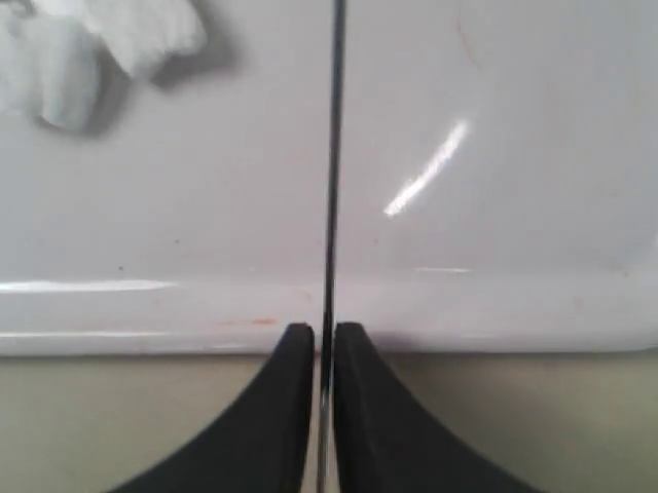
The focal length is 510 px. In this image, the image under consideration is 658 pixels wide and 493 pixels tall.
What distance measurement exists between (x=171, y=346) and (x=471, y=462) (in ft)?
0.310

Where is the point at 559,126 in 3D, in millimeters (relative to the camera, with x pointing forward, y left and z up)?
(131, -59, 25)

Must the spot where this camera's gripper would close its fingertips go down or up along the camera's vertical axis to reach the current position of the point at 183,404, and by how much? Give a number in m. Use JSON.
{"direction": "down", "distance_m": 0.020}

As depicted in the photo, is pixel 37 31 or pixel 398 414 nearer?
pixel 398 414

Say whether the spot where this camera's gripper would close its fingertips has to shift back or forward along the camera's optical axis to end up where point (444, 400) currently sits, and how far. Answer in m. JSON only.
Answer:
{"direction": "forward", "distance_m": 0.023}

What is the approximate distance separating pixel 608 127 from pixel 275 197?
0.287 feet

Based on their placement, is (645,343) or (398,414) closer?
(398,414)

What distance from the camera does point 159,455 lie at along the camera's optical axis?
151 mm

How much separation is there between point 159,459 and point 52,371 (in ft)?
0.133

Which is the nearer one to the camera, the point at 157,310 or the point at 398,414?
the point at 398,414

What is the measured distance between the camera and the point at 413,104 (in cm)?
13.2

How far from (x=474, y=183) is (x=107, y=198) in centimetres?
9.9

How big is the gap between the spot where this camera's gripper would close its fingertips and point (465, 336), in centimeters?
3.9

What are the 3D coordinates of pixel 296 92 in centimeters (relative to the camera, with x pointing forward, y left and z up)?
(13.4, 0.8, 3.5)

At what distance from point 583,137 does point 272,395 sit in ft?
0.333

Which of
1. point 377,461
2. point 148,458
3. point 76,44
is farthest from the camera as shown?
point 148,458

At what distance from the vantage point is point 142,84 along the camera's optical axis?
13.6 centimetres

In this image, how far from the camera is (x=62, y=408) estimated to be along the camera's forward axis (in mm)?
151

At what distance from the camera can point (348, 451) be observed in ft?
0.305

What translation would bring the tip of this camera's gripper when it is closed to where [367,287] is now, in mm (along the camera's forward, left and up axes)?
(16, -11, 15)

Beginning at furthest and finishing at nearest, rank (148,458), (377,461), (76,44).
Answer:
(148,458), (76,44), (377,461)

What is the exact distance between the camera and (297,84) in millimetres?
133

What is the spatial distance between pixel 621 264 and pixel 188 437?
129mm

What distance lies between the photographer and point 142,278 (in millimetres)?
142

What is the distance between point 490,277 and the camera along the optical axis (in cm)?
13.4

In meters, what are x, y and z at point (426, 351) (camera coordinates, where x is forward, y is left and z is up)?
(0.135, -0.026, -0.034)

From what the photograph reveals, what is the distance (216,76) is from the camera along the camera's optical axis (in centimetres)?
13.4
